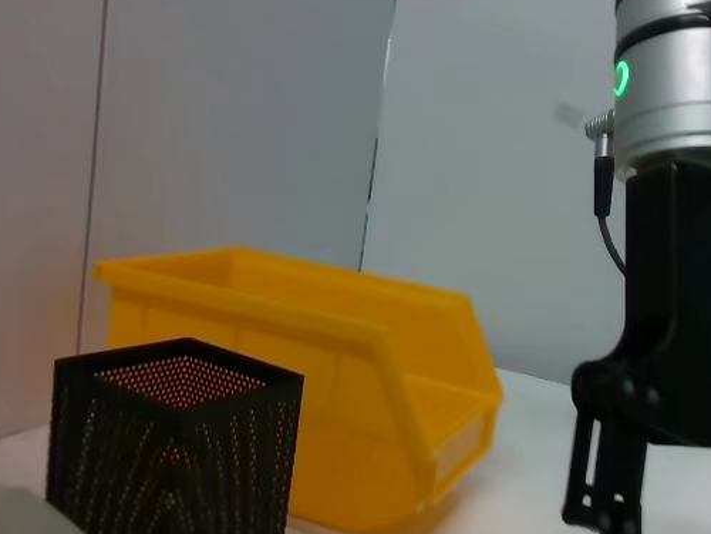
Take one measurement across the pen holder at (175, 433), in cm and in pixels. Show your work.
Physical size ≈ 9.7 cm
Edges: (48, 465), (289, 481)
Size in pixels = √((289 - 48)² + (481 - 465)²) = 242 px
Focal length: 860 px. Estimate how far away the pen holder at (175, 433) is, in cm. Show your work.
Distance from the camera = focal length × physical size / size in pixels = 860 × 9.7 / 242 = 34.5 cm
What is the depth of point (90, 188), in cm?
56.8
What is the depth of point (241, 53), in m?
0.689
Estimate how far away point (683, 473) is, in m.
0.653
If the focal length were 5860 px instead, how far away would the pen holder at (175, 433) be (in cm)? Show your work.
Distance from the camera = focal length × physical size / size in pixels = 5860 × 9.7 / 242 = 234.9 cm
